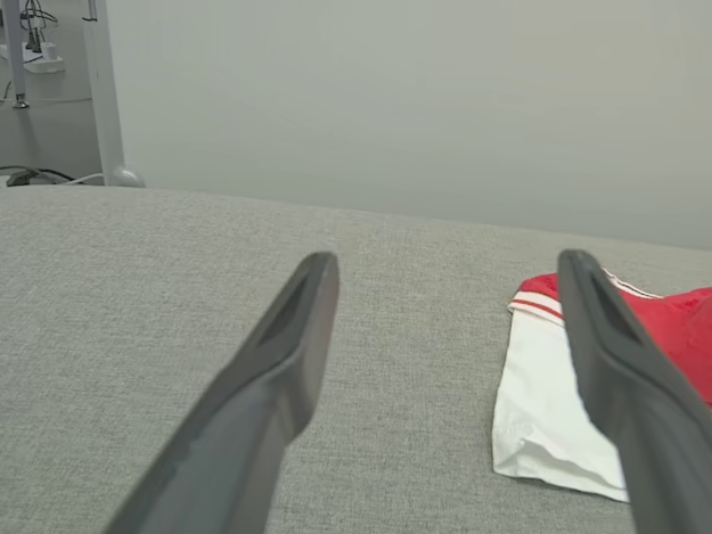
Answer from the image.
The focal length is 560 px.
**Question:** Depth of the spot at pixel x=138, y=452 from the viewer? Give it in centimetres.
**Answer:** In camera coordinates, the spot at pixel x=138, y=452 has a depth of 25.1 cm.

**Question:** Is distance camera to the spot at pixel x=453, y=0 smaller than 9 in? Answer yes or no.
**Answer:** No

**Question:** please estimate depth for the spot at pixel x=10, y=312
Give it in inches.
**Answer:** The z-distance from the camera to the spot at pixel x=10, y=312 is 12.7 in.

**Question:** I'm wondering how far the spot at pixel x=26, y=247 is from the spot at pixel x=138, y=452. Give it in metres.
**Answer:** The distance separating the spot at pixel x=138, y=452 and the spot at pixel x=26, y=247 is roughly 0.196 m.

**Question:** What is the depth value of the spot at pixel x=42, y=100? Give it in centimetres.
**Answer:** The camera sees the spot at pixel x=42, y=100 at a depth of 156.6 cm.

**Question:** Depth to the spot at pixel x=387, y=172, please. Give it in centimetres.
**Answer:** Relative to the camera, the spot at pixel x=387, y=172 sits at a depth of 67.3 cm.

